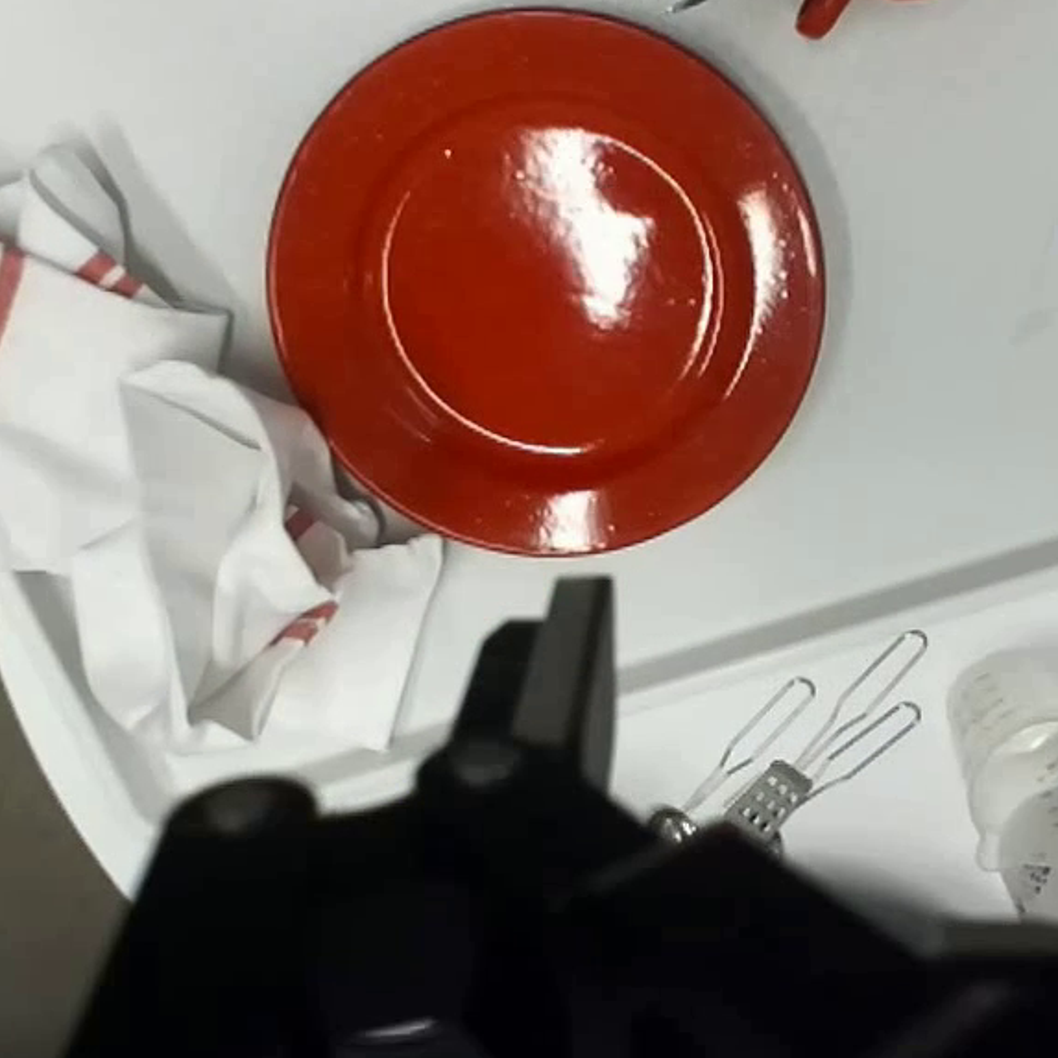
Tell me whether the white tray at 1018,194 is left or right of the white cloth at 39,357 in the image.
a) left
b) right
-> b) right
For moving the white cloth at 39,357 to the white tray at 1018,194, state the direction in the image: up or down.
a) up
b) down
-> a) up
Using the white tray at 1018,194 as the anchor, say whether the red plate at 543,285 is right or left of it in the image.
a) right
b) left
-> b) left
Given a maximum jaw aperture of 60 centimeters, is the red plate at 543,285 narrow enough to be grasped between the jaws?
a) No
b) Yes
-> b) Yes
